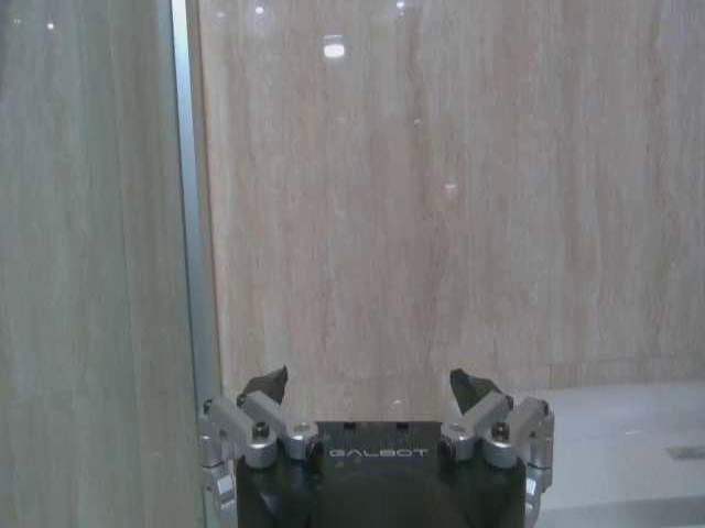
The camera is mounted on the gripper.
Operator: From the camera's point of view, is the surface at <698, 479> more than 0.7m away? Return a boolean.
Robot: false
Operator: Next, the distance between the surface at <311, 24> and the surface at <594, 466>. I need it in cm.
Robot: approximately 59.1cm
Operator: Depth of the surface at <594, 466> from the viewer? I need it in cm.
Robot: approximately 34.8cm
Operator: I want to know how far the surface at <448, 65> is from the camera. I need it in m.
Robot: approximately 0.572m
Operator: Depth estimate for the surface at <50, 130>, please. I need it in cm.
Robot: approximately 56.1cm
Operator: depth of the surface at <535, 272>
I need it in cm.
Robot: approximately 58.0cm
